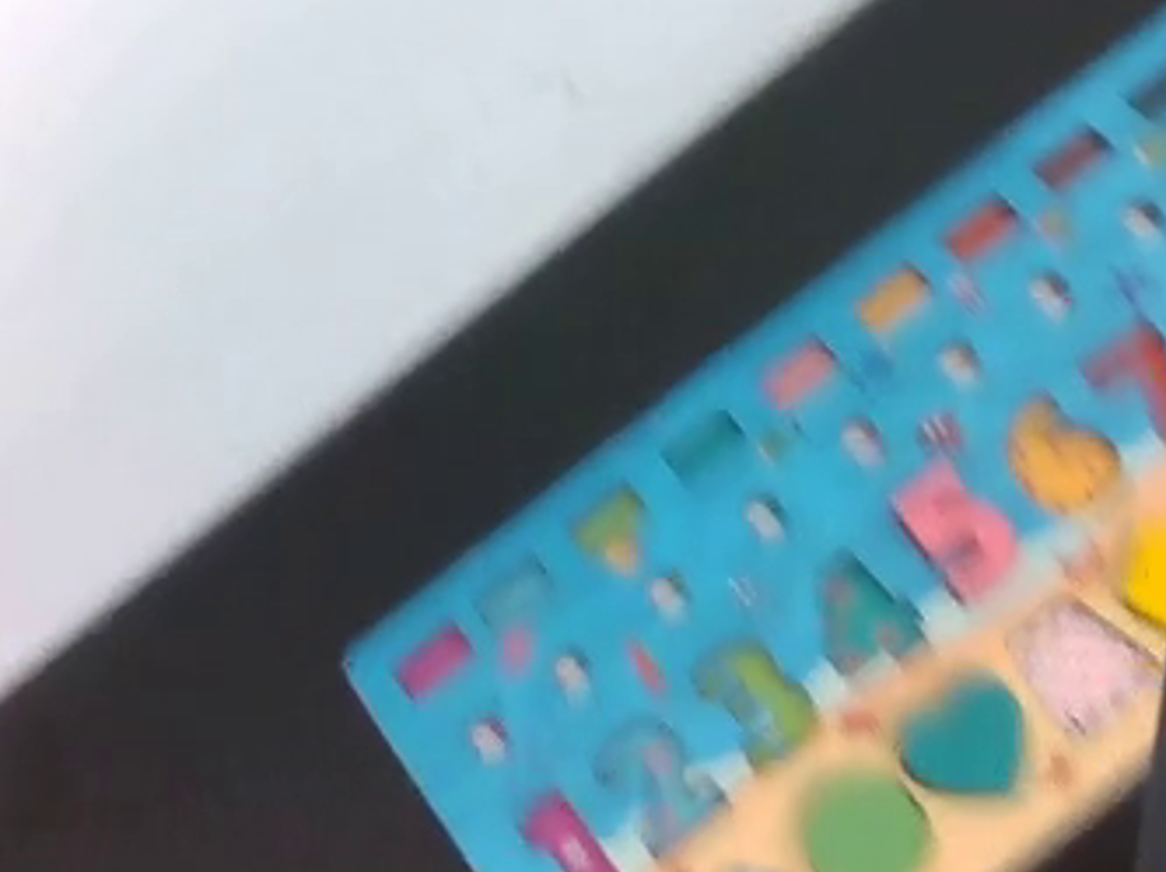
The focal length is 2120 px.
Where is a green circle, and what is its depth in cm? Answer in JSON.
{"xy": [866, 831], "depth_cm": 62.6}
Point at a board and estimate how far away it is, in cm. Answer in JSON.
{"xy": [803, 667], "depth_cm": 65.9}
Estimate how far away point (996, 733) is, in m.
0.63
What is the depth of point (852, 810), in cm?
63.1
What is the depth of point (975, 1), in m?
0.77
